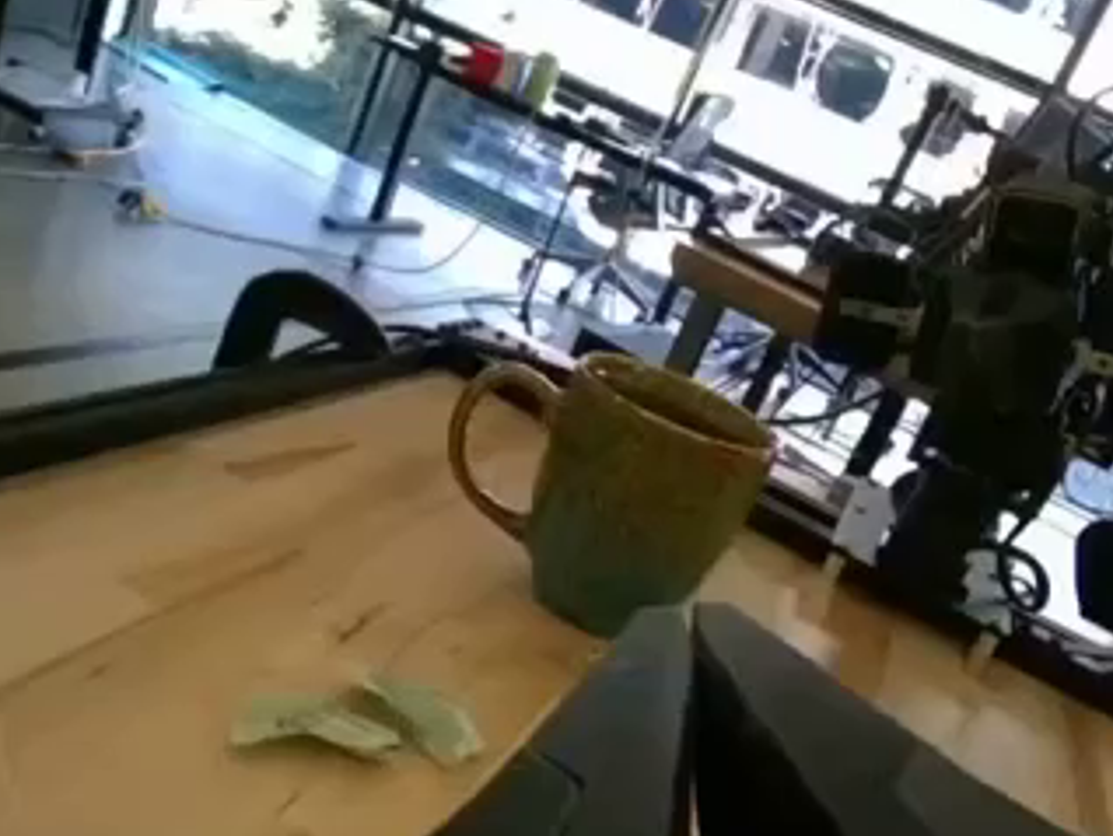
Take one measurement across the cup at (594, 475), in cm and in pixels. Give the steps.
Actual span ≈ 12.8 cm
Endpoints: (536, 592), (650, 364)
Span in the image = √((650 − 536)² + (592 − 364)²) = 255 px
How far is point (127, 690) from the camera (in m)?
0.369
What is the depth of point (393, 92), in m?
4.605
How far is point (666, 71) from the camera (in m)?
4.336
